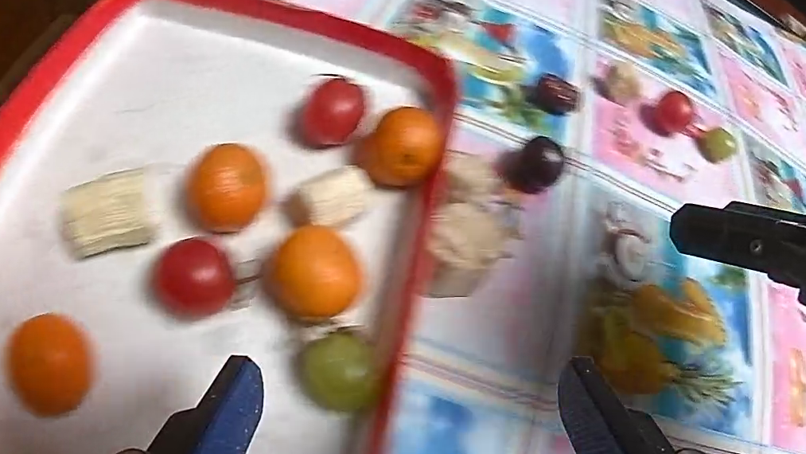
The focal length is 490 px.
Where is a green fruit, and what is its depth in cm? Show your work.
Pixel: (339, 371)
Endpoints: (328, 332), (348, 414)
Size in the image = sqrt((348 - 328)^2 + (414 - 332)^2) = 84 px
Actual size ≈ 2.8 cm
Distance from the camera = focal length * actual size / size in the image = 490 * 2.8 / 84 = 16.3 cm
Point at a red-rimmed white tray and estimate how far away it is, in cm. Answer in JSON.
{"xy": [19, 140], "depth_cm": 17.1}
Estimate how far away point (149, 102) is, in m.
0.212
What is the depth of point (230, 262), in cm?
16.4
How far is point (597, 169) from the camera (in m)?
0.270
